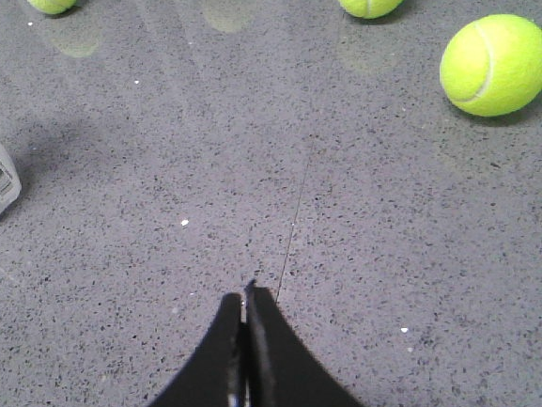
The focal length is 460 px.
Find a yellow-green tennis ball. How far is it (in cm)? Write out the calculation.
Position in the image: (490, 66)
Endpoints: (490, 15), (490, 116)
Span in the image = 116 - 15 = 101 px
Actual span ≈ 6.4 cm
Distance = focal length × actual span / span in the image = 460 × 6.4 / 101 = 29.1 cm
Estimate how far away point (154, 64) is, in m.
0.486
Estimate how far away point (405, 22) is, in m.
0.431
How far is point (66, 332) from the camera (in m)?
0.290
